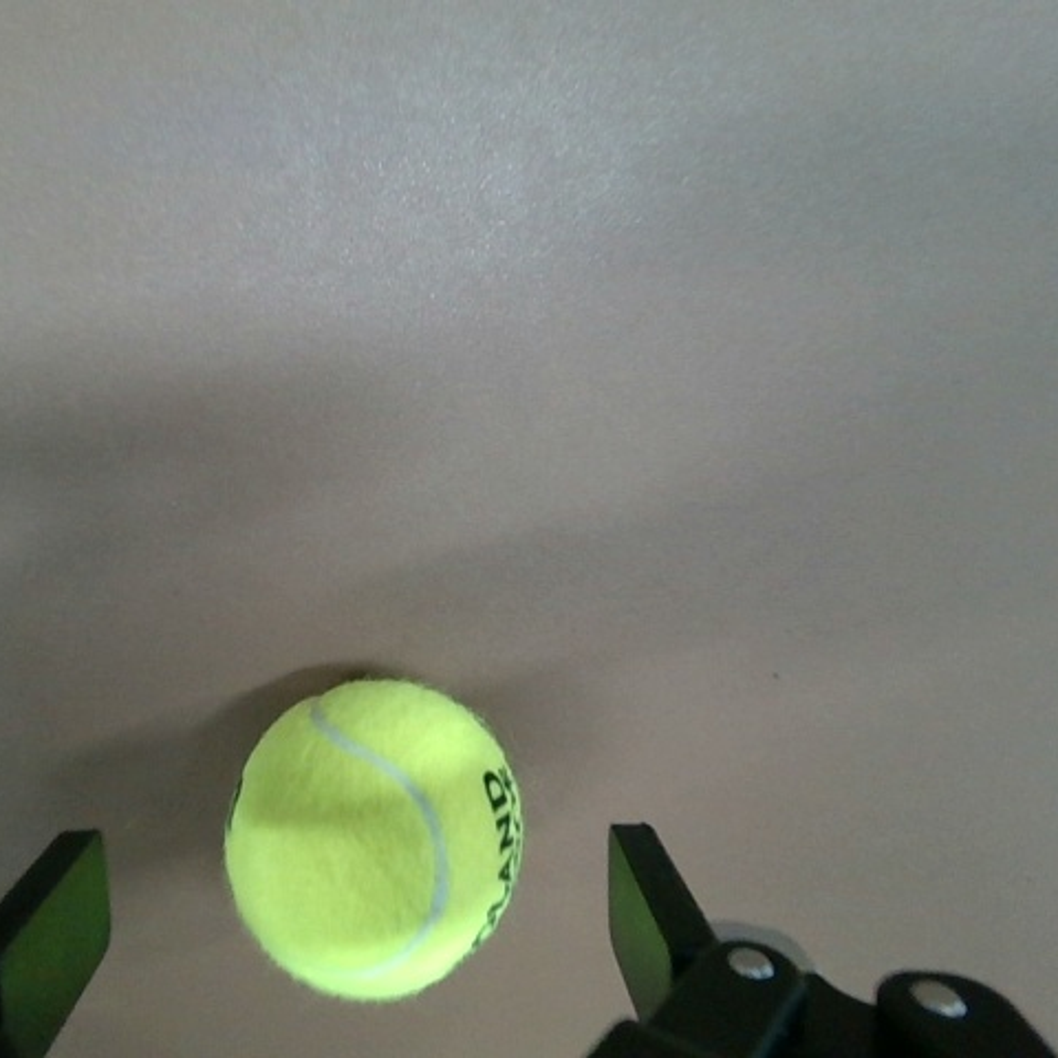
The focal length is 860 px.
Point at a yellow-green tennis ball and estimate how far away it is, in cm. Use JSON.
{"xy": [373, 838], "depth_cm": 16.5}
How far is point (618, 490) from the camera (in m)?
0.21
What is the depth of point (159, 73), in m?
0.18
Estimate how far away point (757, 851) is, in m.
0.25
